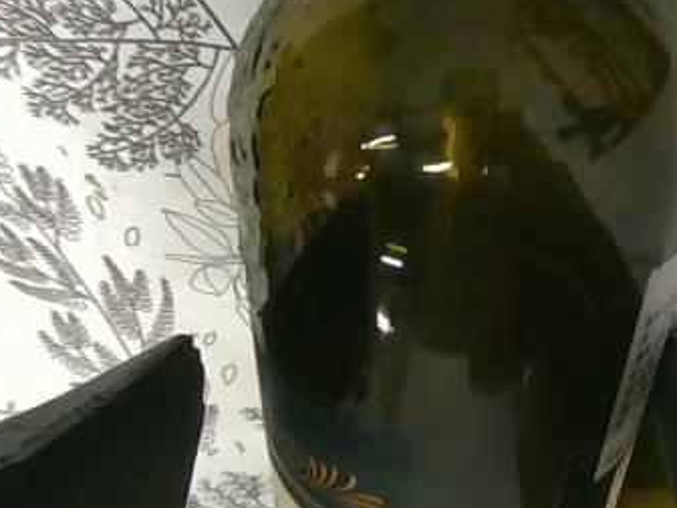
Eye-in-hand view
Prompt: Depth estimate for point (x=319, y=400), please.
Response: 0.110 m from the camera.

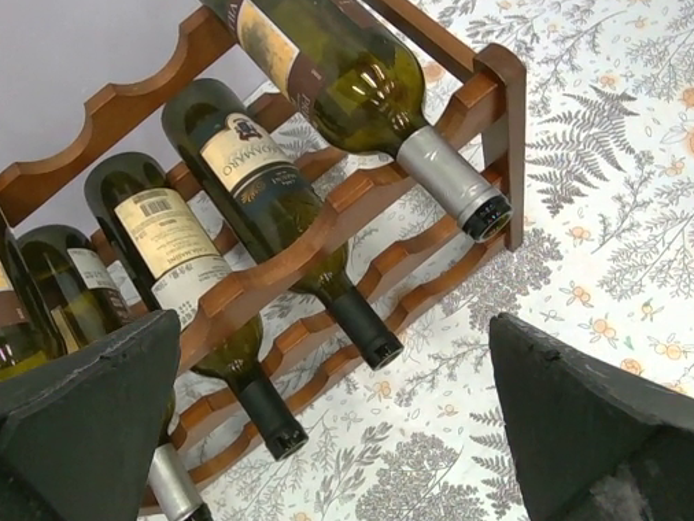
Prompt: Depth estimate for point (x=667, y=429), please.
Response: 0.072 m from the camera.

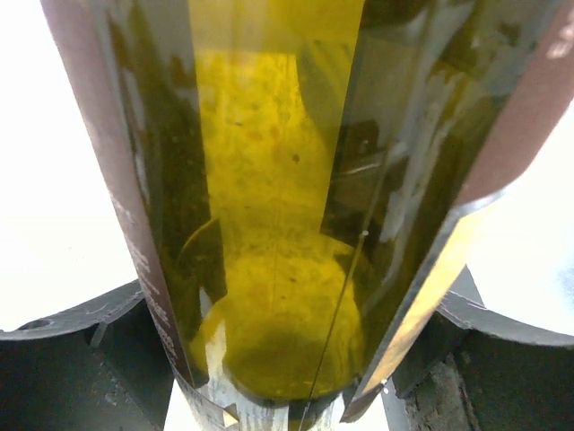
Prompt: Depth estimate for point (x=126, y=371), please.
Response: 0.087 m from the camera.

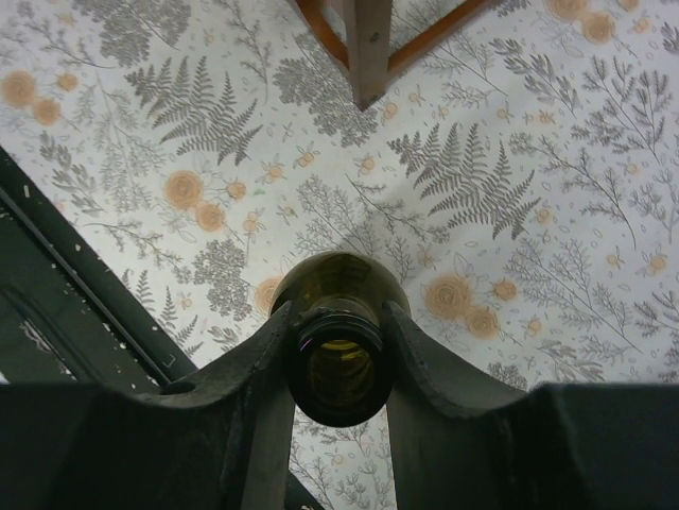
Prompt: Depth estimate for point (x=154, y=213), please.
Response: 0.432 m from the camera.

